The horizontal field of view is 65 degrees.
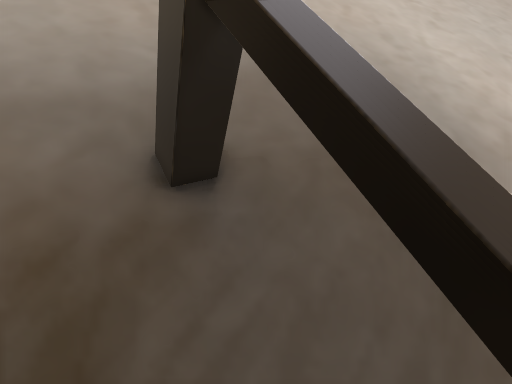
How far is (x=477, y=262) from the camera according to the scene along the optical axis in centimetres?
15.1

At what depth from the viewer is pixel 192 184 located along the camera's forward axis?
475 mm

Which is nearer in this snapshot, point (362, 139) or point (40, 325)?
point (362, 139)

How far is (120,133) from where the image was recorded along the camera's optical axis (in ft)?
1.661

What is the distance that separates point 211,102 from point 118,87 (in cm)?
23.5

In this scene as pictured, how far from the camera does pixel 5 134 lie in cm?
46.6

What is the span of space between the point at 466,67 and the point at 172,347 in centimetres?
82.6

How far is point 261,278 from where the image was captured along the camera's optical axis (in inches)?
16.16

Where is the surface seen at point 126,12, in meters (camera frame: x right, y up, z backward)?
(-0.229, 0.318, -0.707)

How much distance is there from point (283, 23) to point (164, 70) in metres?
0.189

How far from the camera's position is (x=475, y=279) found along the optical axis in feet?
0.505

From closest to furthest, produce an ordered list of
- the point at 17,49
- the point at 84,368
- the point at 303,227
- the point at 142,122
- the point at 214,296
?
the point at 84,368 < the point at 214,296 < the point at 303,227 < the point at 142,122 < the point at 17,49

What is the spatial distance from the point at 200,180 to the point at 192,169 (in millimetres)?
26

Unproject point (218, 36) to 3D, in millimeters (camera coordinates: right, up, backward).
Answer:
(-32, 133, -342)

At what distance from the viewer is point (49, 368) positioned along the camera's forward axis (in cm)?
31.7

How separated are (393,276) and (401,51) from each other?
569 mm

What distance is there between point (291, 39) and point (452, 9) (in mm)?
1071

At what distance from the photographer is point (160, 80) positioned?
0.405m

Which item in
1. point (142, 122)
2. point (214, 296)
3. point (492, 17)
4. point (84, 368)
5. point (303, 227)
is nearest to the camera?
point (84, 368)

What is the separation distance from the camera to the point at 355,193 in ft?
1.715

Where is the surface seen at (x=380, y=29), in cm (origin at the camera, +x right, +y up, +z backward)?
(27.6, 36.1, -88.7)

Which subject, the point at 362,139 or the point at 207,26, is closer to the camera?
the point at 362,139

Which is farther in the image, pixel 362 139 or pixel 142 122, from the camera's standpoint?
pixel 142 122
